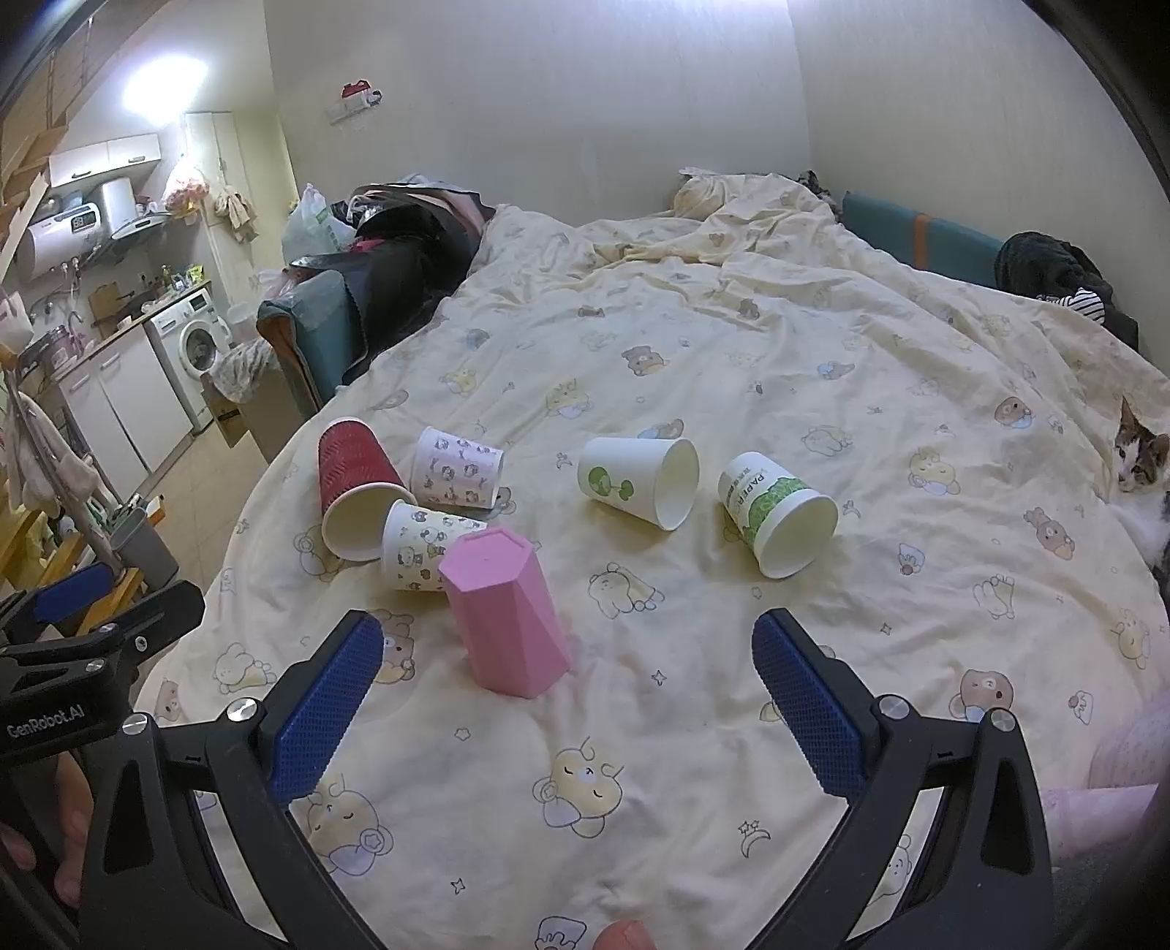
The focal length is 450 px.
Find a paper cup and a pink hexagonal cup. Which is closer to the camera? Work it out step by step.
Paper cup: pixel (640, 479), depth ≈ 32.5 cm
Pink hexagonal cup: pixel (505, 611), depth ≈ 22.6 cm
Depths: 22.6 < 32.5
Closer: pink hexagonal cup
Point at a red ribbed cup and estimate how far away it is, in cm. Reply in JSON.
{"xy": [355, 487], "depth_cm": 32.6}
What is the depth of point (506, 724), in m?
0.242
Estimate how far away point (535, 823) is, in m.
0.187
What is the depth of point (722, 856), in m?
0.157
